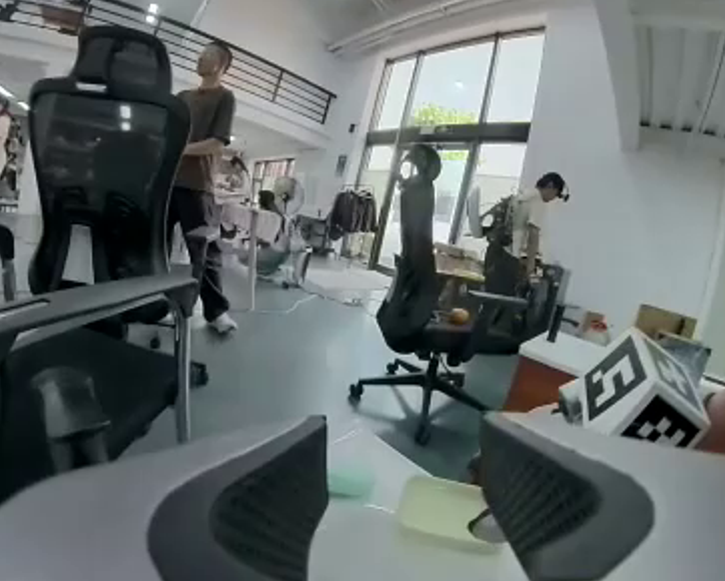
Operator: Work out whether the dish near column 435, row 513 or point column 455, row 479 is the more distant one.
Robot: point column 455, row 479
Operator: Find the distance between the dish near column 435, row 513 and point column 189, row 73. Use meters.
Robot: 6.231 m
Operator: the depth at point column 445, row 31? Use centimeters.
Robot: 404.9 cm
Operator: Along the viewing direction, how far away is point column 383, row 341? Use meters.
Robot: 2.227 m
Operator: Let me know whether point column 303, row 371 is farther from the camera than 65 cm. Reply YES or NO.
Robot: YES
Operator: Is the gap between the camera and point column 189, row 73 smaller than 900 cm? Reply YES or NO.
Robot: YES
